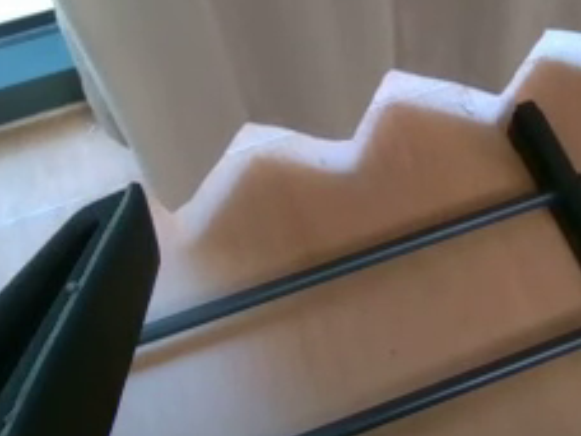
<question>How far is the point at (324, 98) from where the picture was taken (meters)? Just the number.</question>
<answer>0.90</answer>
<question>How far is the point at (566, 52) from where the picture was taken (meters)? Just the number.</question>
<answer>1.04</answer>
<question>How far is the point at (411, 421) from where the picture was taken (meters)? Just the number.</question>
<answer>0.81</answer>
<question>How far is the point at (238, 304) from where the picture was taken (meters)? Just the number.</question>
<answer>0.89</answer>
